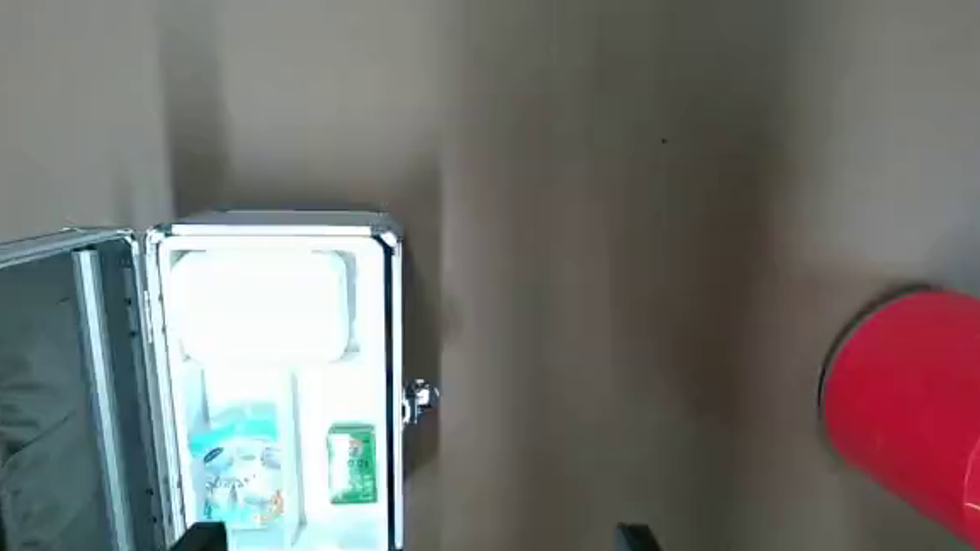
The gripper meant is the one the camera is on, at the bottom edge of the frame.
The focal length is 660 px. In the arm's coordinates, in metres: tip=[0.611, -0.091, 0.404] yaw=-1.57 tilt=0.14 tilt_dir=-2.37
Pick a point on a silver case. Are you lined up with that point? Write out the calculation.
Silver case: at (271, 388)
Spot straight below the gripper: (410, 271)
Error right in the picture ~ -0.103 m
Error up in the picture ~ -0.070 m
Picture right, in the arm's axes = (cos(yaw), sin(yaw)) = (cos(-1.57), sin(-1.57)) = (0.001, -1.000)
Picture up, in the arm's axes = (-sin(yaw), cos(yaw)) = (1.000, 0.001)
Move = error right * picture right + error up * picture up = -0.103 * (0.001, -1.000) + (-0.070) * (1.000, 0.001) = (-0.070, 0.103) m
Target = tip + move = (0.611, -0.091) + (-0.070, 0.103) = (0.541, 0.012) m
Length of the move = sqrt((-0.070)**2 + 0.103**2) = 0.125 m
Lined up (within 0.02 m)? 0.125 >= 0.02, so no
